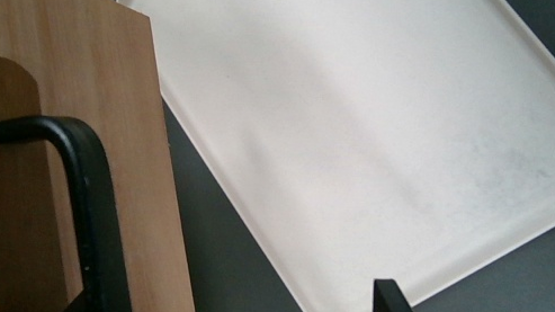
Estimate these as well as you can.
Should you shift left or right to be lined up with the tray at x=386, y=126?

Going by the photo, right.

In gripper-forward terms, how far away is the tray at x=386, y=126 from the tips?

20.3 cm more.

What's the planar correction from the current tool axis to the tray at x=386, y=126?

Move 10.4 cm to the right and 3.8 cm up.

